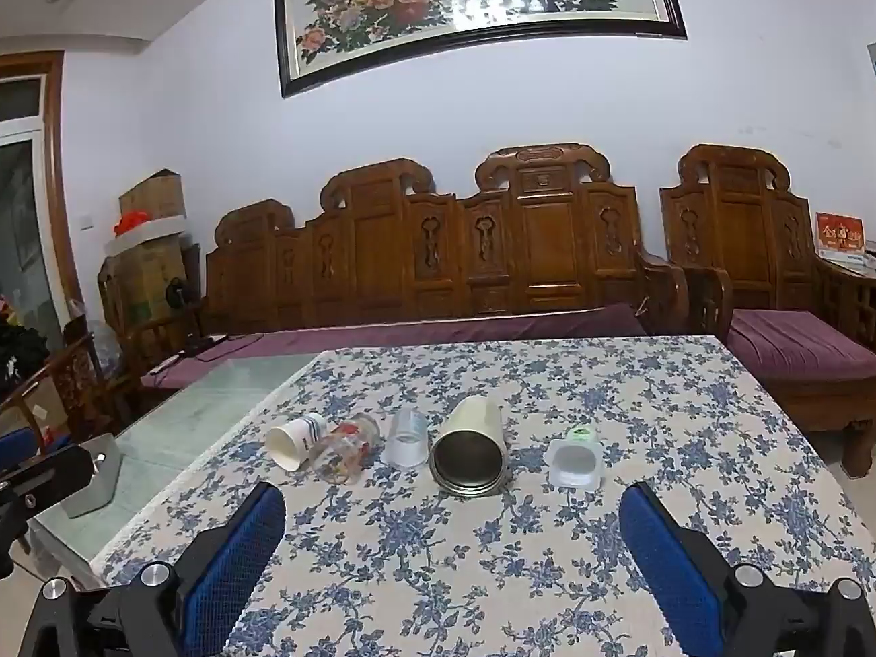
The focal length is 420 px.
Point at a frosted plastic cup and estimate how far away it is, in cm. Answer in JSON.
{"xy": [407, 439], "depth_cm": 53.7}
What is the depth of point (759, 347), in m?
0.899
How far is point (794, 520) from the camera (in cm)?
32.5
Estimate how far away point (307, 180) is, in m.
1.692
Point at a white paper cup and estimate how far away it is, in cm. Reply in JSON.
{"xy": [287, 442], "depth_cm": 56.5}
